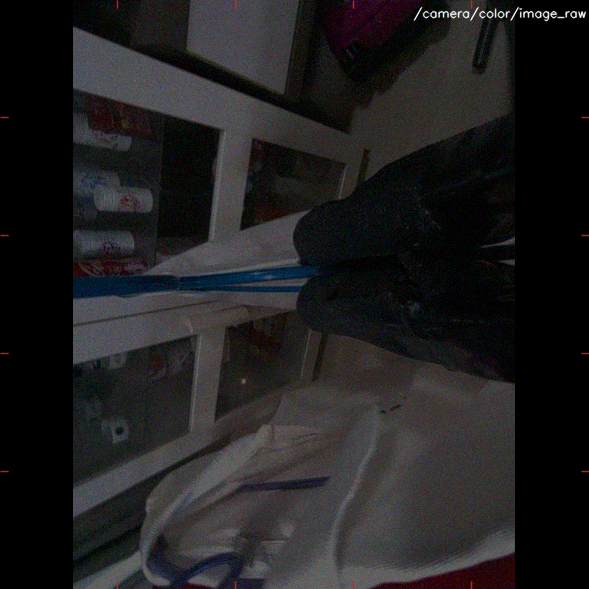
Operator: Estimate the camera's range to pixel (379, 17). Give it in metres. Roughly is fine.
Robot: 0.83 metres
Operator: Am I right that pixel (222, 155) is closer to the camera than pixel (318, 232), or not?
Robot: Nope
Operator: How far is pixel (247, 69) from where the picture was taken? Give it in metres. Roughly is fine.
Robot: 0.60 metres
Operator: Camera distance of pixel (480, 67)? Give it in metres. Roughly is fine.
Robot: 0.82 metres
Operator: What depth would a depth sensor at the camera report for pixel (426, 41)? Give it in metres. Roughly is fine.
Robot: 0.88 metres
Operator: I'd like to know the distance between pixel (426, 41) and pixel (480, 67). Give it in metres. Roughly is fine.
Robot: 0.15 metres
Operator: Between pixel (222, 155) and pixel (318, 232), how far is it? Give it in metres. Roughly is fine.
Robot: 0.60 metres
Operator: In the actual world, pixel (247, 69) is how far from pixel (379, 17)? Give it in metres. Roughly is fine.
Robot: 0.44 metres
